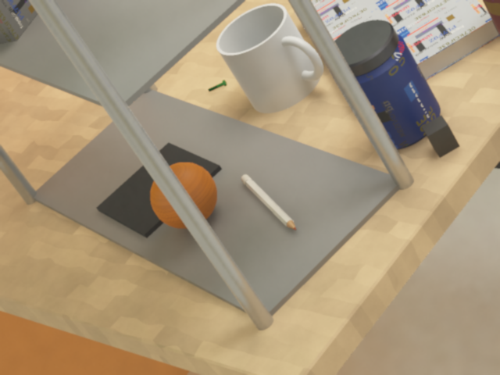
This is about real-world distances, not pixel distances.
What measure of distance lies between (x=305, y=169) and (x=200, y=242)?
0.785ft

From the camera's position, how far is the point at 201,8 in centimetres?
134.7

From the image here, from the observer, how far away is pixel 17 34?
148.6cm

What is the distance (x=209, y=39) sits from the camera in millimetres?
1884

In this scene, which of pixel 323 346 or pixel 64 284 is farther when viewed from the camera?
pixel 64 284

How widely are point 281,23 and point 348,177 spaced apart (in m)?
0.215

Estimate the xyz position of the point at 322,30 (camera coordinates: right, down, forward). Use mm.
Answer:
(63, -136, 1372)

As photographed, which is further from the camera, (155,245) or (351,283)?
(155,245)

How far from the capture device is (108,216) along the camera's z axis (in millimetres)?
1678

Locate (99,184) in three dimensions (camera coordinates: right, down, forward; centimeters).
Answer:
(-16.5, -0.3, 174.2)

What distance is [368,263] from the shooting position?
141.4 centimetres

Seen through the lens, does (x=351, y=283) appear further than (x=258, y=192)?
No

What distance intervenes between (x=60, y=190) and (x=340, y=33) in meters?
0.361

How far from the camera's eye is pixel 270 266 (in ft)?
4.834

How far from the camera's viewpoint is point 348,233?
1.453 m

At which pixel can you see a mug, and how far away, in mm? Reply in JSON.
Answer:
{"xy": [271, 62], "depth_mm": 1648}

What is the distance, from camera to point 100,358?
2.348m

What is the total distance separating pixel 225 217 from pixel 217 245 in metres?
0.210

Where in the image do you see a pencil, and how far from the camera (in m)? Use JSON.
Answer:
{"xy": [268, 201], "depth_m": 1.540}
